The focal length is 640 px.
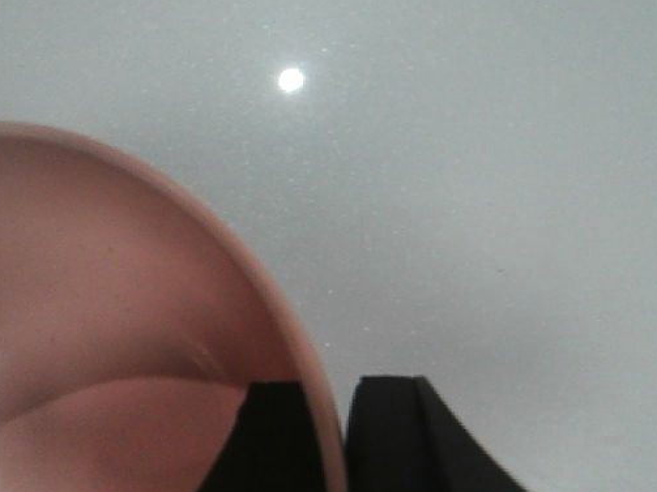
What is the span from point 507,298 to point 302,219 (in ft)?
0.252

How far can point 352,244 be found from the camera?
22.9 centimetres

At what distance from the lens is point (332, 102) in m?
0.246

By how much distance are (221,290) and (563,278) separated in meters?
0.123

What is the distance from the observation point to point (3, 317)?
5.94 inches

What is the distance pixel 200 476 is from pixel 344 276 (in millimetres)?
94

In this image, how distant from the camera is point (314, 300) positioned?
22.5 cm

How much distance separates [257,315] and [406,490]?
0.444 feet

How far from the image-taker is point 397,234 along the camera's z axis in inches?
8.99

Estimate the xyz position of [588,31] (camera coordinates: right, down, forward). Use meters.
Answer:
(0.096, -0.079, 0.240)

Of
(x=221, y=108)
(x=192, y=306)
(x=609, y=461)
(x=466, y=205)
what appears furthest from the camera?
(x=221, y=108)

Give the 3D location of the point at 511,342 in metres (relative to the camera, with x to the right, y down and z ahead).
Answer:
(0.061, 0.032, 0.214)

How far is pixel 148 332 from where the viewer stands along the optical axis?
15.5 cm

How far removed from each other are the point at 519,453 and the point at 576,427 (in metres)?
0.020

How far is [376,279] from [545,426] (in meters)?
0.072

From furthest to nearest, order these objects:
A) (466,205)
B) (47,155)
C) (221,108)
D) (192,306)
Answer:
(221,108), (466,205), (192,306), (47,155)

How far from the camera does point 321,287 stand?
0.226 m

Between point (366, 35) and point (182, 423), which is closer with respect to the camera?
point (182, 423)

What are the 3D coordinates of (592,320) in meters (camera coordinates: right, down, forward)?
(0.087, 0.024, 0.213)

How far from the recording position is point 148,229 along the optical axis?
0.471 feet

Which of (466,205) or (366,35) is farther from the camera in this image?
(366,35)

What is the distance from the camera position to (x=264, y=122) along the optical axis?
24.7 cm
